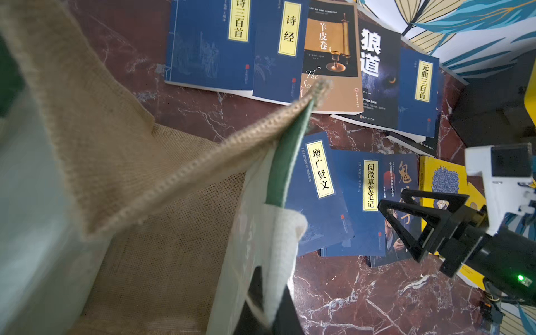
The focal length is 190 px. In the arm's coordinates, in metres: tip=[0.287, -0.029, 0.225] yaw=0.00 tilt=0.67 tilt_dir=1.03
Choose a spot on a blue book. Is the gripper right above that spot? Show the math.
Blue book: pixel (218, 59)
Where the gripper would land: (215, 214)
Offset right in the image ≈ -0.004 m
Offset up in the image ≈ 0.221 m
Image right, in the arm's axes = (cos(yaw), sin(yaw)) = (cos(0.00), sin(0.00)) = (1.000, 0.000)
Image up, in the arm's axes = (-sin(yaw), cos(yaw)) = (0.000, 1.000)
Move = offset right × image right + offset up × image up = -0.004 × (1.000, 0.000) + 0.221 × (0.000, 1.000) = (-0.004, 0.221) m
New position = tip + move = (0.287, -0.029) + (-0.004, 0.221) = (0.283, 0.192) m
Length of the move = √((-0.004)² + 0.221²) = 0.221 m
Lined up (within 0.02 m)? 0.221 ≥ 0.02, so no
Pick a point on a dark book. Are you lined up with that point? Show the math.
Dark book: pixel (399, 165)
Where the gripper would land: (215, 214)
Offset right in the image ≈ 0.382 m
Offset up in the image ≈ 0.081 m
Image right, in the arm's axes = (cos(yaw), sin(yaw)) = (cos(0.00), sin(0.00)) = (1.000, 0.000)
Image up, in the arm's axes = (-sin(yaw), cos(yaw)) = (0.000, 1.000)
Move = offset right × image right + offset up × image up = 0.382 × (1.000, 0.000) + 0.081 × (0.000, 1.000) = (0.382, 0.081) m
New position = tip + move = (0.287, -0.029) + (0.382, 0.081) = (0.669, 0.052) m
Length of the move = √(0.382² + 0.081²) = 0.390 m
Lined up (within 0.02 m)? 0.390 ≥ 0.02, so no
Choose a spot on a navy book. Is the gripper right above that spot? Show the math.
Navy book: pixel (315, 197)
Where the gripper would land: (215, 214)
Offset right in the image ≈ 0.170 m
Offset up in the image ≈ 0.022 m
Image right, in the arm's axes = (cos(yaw), sin(yaw)) = (cos(0.00), sin(0.00)) = (1.000, 0.000)
Image up, in the arm's axes = (-sin(yaw), cos(yaw)) = (0.000, 1.000)
Move = offset right × image right + offset up × image up = 0.170 × (1.000, 0.000) + 0.022 × (0.000, 1.000) = (0.170, 0.022) m
New position = tip + move = (0.287, -0.029) + (0.170, 0.022) = (0.457, -0.007) m
Length of the move = √(0.170² + 0.022²) = 0.171 m
Lined up (within 0.02 m)? 0.171 ≥ 0.02, so no
